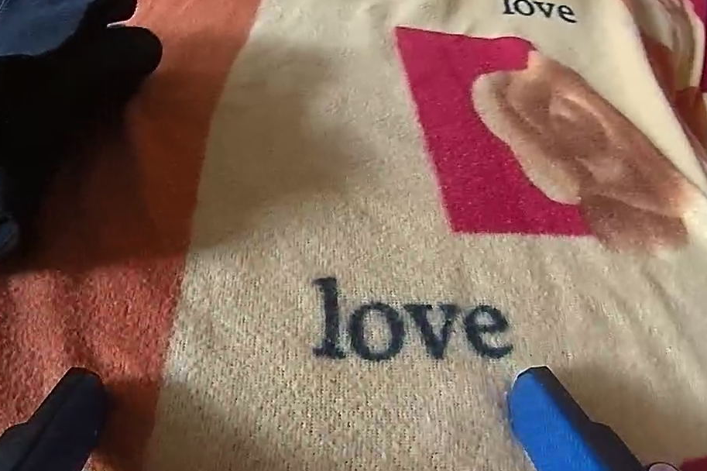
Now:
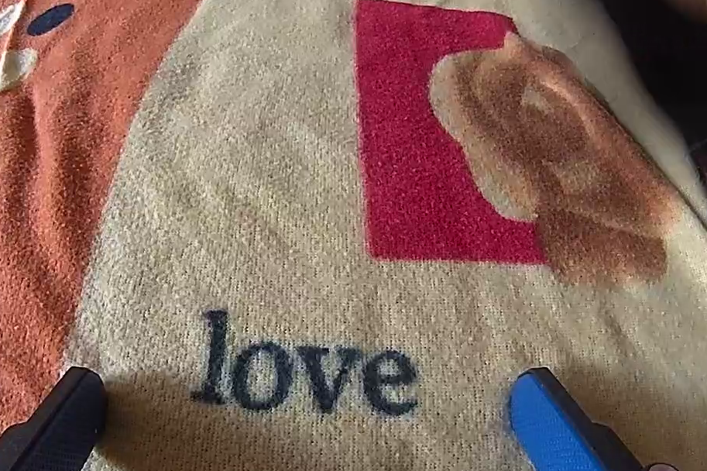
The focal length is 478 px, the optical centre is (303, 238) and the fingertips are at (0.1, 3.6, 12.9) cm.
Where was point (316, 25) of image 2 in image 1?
[364, 49]
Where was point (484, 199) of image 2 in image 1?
[535, 186]
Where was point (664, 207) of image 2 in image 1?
[680, 191]
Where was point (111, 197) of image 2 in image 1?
[202, 189]
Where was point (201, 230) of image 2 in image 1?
[299, 212]
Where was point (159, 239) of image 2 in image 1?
[259, 220]
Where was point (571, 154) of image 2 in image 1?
[598, 152]
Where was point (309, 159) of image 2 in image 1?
[384, 155]
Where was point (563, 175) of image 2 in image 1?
[594, 168]
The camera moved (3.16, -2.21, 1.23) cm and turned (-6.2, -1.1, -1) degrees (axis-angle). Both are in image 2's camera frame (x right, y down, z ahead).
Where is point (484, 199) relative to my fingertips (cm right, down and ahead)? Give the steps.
In image 1: (535, 186)
Lens distortion: too large to triangulate
Depth by eye ≈ 14.4 cm
Right of the camera ≈ 5.8 cm
Down from the camera ≈ -1.3 cm
From the fingertips = (right, down, depth) - fingertips = (5.8, -1.3, 14.4) - (0.1, 3.6, 12.9) = (5.7, -4.9, 1.5) cm
Is that point where the fingertips would close? no
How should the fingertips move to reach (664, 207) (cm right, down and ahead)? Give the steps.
In image 1: (680, 191)
Lens distortion: too large to triangulate
Depth by eye ≈ 13.9 cm
Right of the camera ≈ 13.3 cm
Down from the camera ≈ -1.2 cm
From the fingertips = (right, down, depth) - fingertips = (13.3, -1.2, 13.9) - (0.1, 3.6, 12.9) = (13.2, -4.8, 1.0) cm
Is that point where the fingertips would close? no
